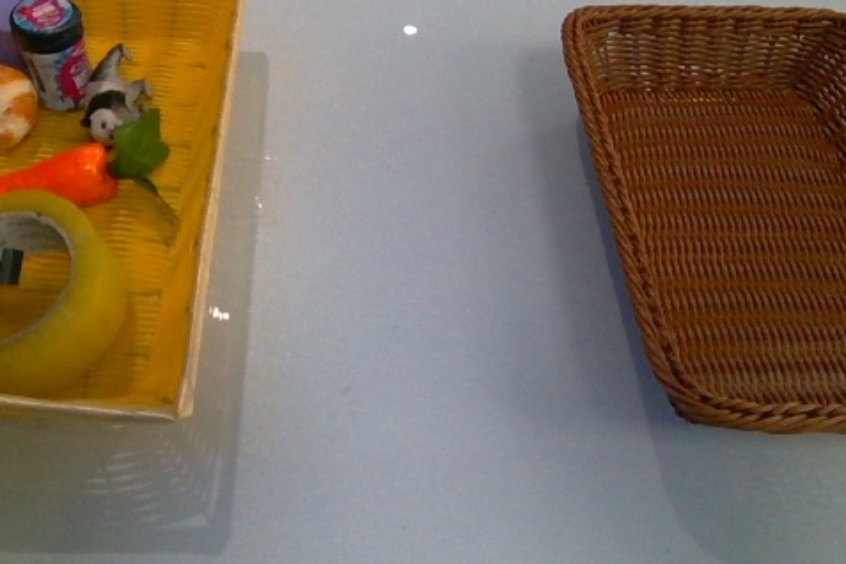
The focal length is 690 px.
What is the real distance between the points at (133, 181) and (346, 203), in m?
0.16
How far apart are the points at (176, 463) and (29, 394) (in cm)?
9.1
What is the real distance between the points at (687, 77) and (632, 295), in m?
0.28
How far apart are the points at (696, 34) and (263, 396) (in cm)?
44.8
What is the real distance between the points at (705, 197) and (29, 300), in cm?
47.4
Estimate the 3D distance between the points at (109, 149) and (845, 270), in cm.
51.5
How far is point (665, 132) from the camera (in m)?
0.54
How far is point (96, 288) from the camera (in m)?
0.39
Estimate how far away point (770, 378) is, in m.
0.42
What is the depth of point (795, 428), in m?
0.34
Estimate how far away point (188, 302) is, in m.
0.39
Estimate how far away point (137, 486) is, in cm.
38.6
